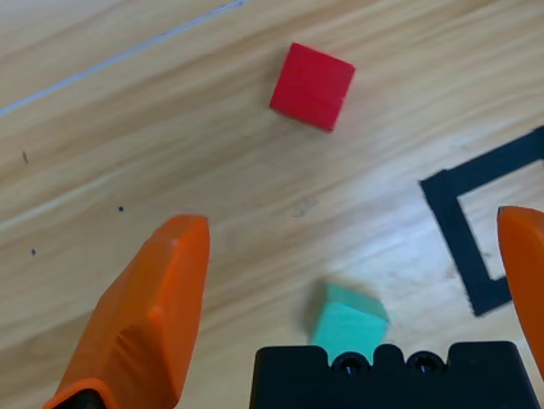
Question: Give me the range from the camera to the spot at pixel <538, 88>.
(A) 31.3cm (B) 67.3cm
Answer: A

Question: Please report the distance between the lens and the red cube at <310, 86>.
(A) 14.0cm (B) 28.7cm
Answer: B

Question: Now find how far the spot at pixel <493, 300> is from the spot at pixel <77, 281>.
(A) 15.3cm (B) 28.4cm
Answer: B

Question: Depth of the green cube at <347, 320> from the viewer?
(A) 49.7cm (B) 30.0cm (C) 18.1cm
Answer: B

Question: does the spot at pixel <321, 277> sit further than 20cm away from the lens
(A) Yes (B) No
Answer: A

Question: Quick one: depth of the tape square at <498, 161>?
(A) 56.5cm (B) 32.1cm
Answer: B

